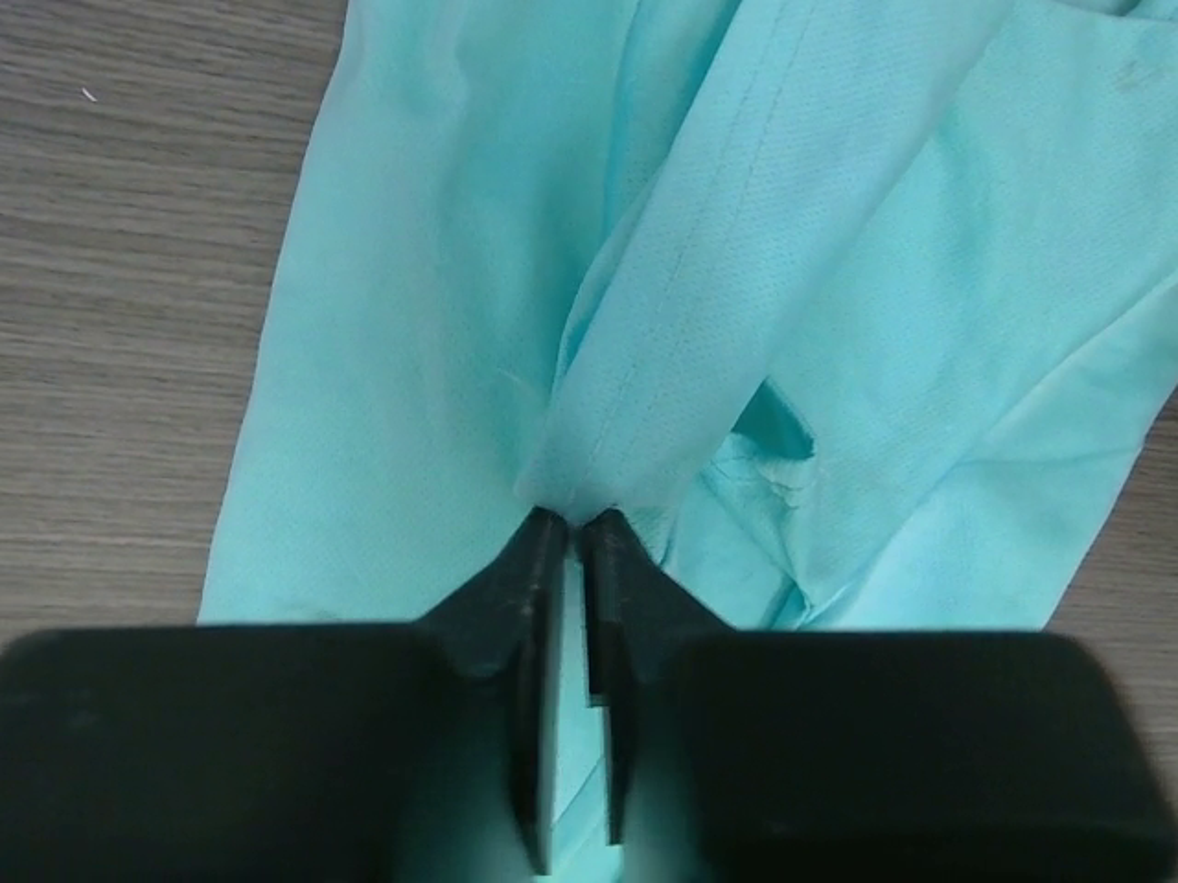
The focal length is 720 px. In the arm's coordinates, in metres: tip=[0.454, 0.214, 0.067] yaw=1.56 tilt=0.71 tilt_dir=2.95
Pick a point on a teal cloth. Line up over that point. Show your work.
Teal cloth: pixel (700, 313)
Spot straight below the gripper: (578, 527)
Offset right in the image ≈ 0.024 m
Offset up in the image ≈ 0.044 m
Image right, in the arm's axes = (cos(yaw), sin(yaw)) = (cos(1.56), sin(1.56)) = (0.011, 1.000)
Image up, in the arm's axes = (-sin(yaw), cos(yaw)) = (-1.000, 0.011)
Move = offset right × image right + offset up × image up = 0.024 × (0.011, 1.000) + 0.044 × (-1.000, 0.011) = (-0.044, 0.024) m
Target = tip + move = (0.454, 0.214) + (-0.044, 0.024) = (0.410, 0.238) m
Distance to move = √((-0.044)² + 0.024²) = 0.050 m
Lined up to begin with (within 0.02 m)? 0.050 ≥ 0.02, so no
